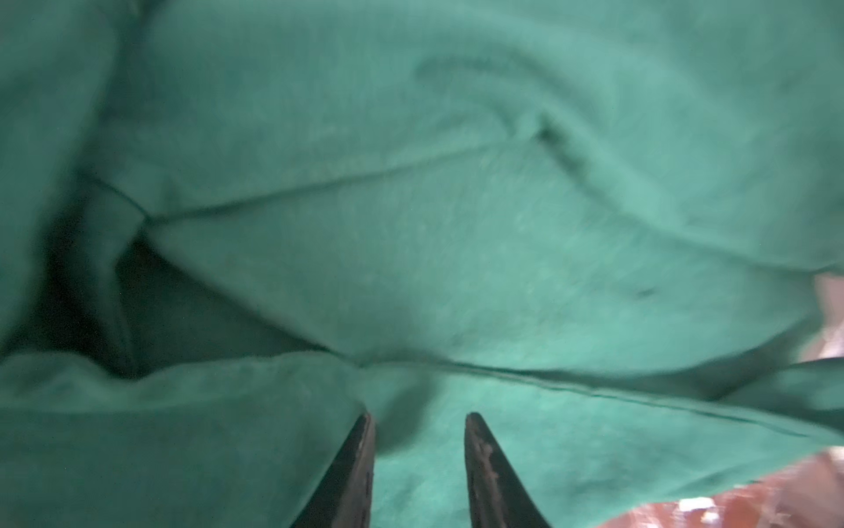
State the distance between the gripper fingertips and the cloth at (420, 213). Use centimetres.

approx. 7.0 centimetres

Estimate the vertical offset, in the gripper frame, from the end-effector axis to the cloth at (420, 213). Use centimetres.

up by 5.4 centimetres

